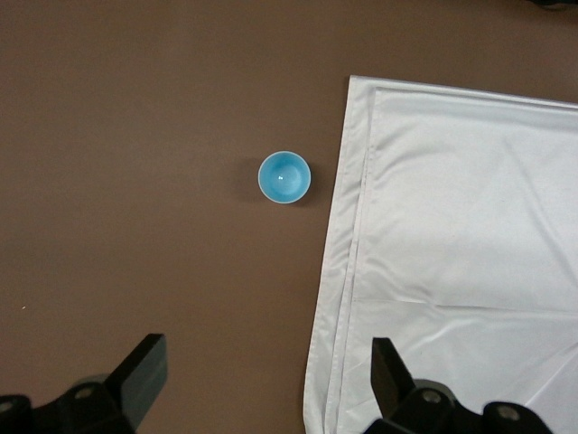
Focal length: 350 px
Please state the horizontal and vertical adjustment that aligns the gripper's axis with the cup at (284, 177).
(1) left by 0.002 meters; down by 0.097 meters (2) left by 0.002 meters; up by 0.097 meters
(2) left by 0.002 meters; up by 0.097 meters
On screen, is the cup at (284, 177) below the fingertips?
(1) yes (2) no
(2) no
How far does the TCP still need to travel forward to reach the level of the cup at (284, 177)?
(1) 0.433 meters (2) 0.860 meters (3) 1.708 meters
(1) 0.433 meters
